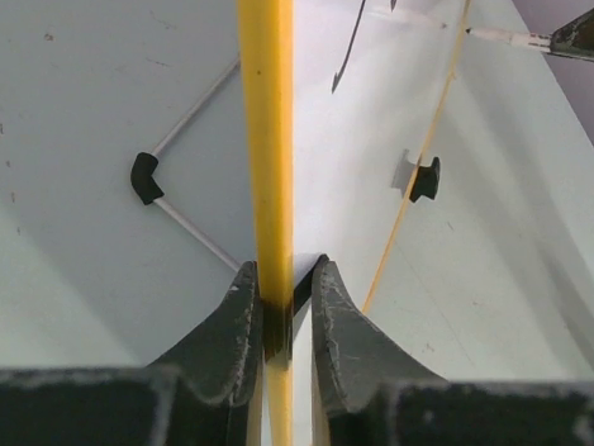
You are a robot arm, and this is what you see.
Let me know whether the point at 545,150 is farther from the camera than 40 inches.
no
What's the depth of the point at 119,110 in this frame? Give it in inches.
10.8 inches
How far is it from the point at 119,110 over to the point at 146,10? Give it in inches.
2.7 inches
Which is farther away in this picture, the point at 321,264 or the point at 207,336?
the point at 321,264
Could you estimate how far the point at 445,122 is from the camera? Give it in inches.
18.6 inches
Length of the straight line joining the point at 321,264 and the point at 53,86? Give it in inches.
7.3 inches
Which lies at the greater depth: the point at 53,86 or the point at 146,10?
the point at 146,10
